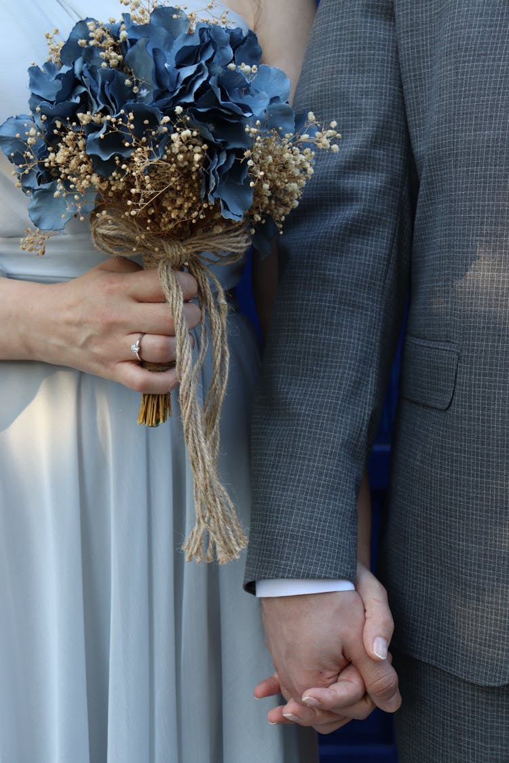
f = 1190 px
Distance (the white shirt cuff at x=300, y=587, the jute rope knot at x=189, y=371): 0.192 m
the jute rope knot span across: 0.058 m
distance camera to the jute rope knot: 0.885 m
the white shirt cuff distance from viewpoint: 0.928 m
the white shirt cuff span: 0.076 m
length (the jute rope knot): 0.245 m
